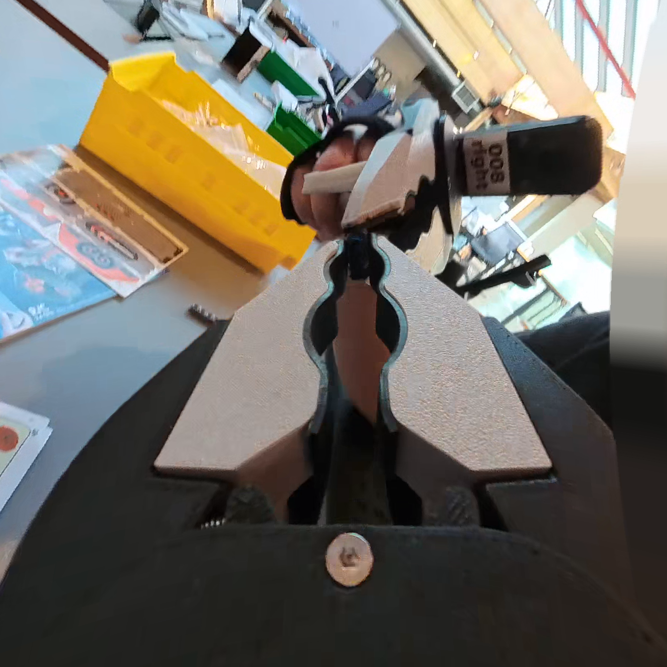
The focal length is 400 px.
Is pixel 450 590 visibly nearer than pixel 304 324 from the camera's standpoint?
Yes

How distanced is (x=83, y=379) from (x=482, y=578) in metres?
0.317

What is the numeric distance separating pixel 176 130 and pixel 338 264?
16.32 inches

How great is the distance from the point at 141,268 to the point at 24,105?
23.3 centimetres

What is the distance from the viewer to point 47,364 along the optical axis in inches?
11.56

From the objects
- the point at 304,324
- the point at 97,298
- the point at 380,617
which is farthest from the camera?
the point at 97,298

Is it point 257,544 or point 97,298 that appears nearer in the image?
point 257,544

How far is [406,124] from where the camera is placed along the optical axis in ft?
0.568

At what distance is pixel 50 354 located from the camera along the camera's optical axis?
29.9 centimetres

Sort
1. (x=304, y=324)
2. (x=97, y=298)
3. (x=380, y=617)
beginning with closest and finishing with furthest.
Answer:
(x=380, y=617), (x=304, y=324), (x=97, y=298)

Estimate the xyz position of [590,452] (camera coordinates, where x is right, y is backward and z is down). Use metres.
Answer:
(0.043, -0.067, 0.019)

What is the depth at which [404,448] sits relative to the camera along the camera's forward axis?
0.073m

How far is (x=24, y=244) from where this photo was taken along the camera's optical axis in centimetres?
33.0

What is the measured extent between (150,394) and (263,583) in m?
0.043

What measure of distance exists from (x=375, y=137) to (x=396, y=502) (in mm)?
356

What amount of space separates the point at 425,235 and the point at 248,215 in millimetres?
367

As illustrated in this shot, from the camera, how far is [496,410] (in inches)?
2.92

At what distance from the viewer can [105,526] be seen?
6.5cm

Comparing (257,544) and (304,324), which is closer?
(257,544)

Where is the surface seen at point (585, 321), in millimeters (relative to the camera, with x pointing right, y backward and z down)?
(262, -401, -17)

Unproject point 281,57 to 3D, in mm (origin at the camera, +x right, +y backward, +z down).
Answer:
(-197, -1432, -1072)

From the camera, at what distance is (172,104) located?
1.906ft

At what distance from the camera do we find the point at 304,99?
4.650 ft
